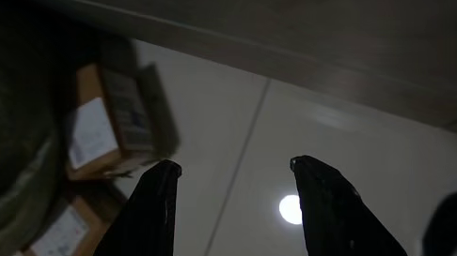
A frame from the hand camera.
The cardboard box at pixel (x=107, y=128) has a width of 15.1 centimeters.
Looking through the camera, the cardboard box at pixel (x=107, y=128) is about 65.4 centimeters away.
